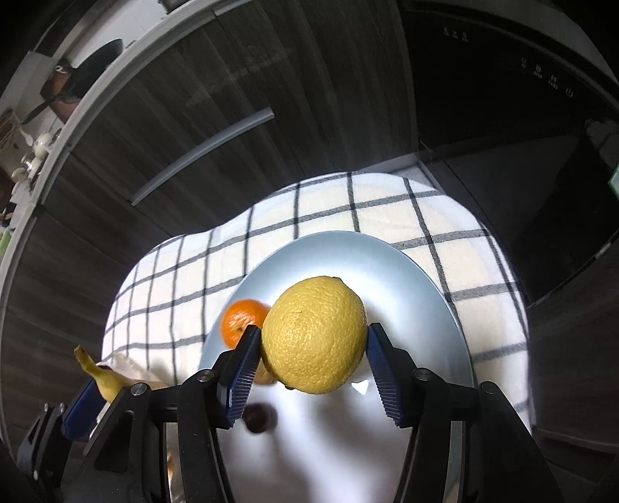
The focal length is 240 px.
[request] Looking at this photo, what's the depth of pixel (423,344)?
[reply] 0.151 meters or so.
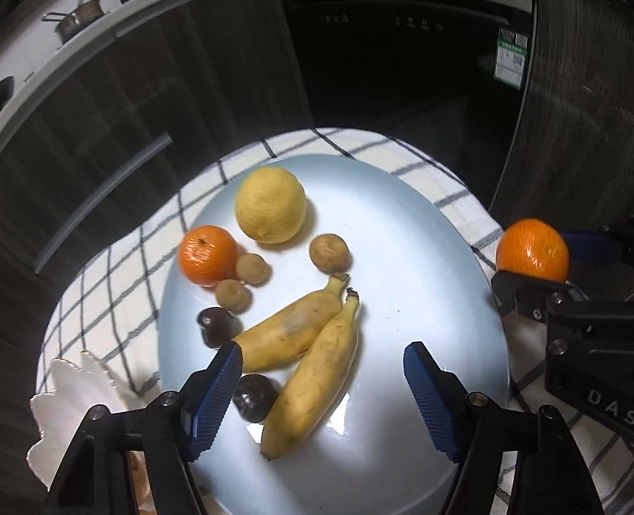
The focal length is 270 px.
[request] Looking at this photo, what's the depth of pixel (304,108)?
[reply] 0.769 meters or so.
